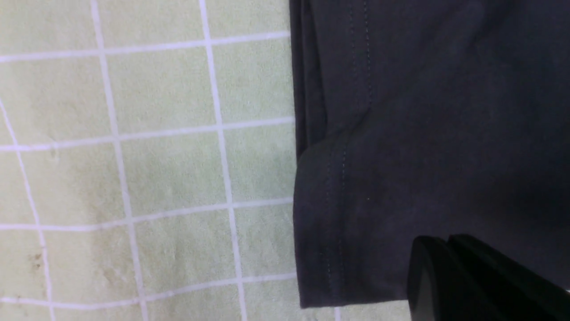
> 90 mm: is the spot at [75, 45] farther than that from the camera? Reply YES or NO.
YES
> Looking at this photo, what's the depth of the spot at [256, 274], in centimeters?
20.5 cm
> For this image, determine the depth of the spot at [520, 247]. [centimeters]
17.9 cm
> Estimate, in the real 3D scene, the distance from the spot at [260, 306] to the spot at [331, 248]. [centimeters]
5.3 cm
